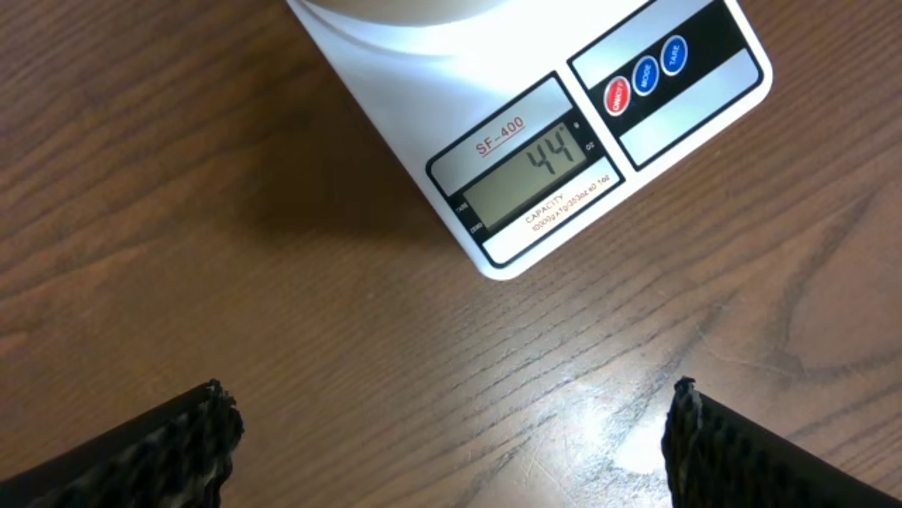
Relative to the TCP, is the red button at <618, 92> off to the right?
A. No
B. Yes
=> B
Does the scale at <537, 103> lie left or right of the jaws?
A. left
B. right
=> B
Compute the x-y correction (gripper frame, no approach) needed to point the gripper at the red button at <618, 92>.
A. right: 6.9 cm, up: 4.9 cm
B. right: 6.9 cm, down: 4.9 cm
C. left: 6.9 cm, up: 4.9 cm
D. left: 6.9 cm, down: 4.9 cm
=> A
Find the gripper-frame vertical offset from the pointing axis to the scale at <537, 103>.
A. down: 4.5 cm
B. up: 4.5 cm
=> B
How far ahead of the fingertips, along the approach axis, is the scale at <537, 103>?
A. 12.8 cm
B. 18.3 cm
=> A
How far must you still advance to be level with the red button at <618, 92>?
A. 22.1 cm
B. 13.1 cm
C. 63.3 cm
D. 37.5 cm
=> B
